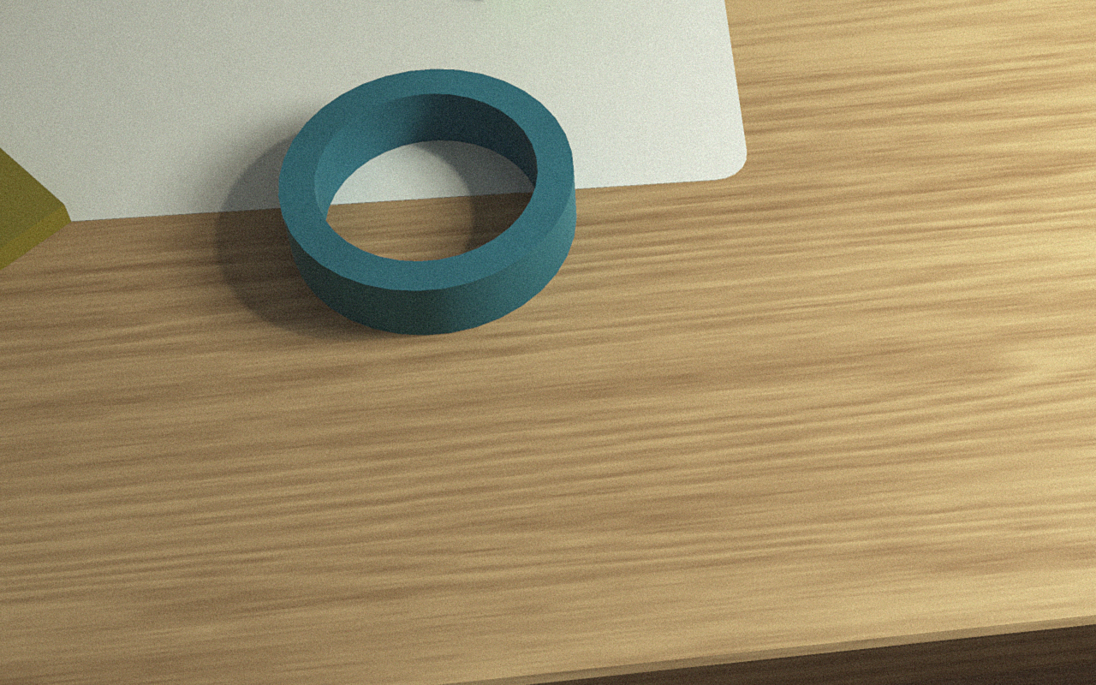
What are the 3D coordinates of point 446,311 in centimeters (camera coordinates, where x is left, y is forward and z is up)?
(3.3, 57.5, 1.0)

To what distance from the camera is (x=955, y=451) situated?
1.799 feet

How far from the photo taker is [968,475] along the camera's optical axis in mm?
543

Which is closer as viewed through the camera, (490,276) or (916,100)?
(490,276)

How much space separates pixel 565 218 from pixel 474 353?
0.179ft

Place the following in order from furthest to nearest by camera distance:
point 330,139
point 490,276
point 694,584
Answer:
point 330,139, point 490,276, point 694,584

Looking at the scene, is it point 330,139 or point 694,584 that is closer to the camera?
point 694,584

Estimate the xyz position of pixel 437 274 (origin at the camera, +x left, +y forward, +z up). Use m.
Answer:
(0.036, 0.569, 0.022)

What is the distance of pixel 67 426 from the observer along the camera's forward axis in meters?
0.571

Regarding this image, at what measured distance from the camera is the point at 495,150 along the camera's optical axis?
0.632 m

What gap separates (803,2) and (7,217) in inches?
12.00

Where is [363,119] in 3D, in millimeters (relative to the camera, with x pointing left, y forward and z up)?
(65, 617, 78)

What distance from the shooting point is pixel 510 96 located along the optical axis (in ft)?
2.020

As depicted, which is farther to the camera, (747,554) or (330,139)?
(330,139)

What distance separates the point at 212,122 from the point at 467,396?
160 millimetres

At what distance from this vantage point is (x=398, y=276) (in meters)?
0.570

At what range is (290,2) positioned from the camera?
68.5 centimetres

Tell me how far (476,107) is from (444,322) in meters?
0.086

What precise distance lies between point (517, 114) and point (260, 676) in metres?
0.214

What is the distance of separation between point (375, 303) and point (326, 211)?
0.190 feet

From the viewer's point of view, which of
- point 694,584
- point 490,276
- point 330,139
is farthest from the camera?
point 330,139

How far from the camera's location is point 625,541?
0.535 meters

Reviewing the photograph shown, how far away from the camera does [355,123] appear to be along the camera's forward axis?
0.615m
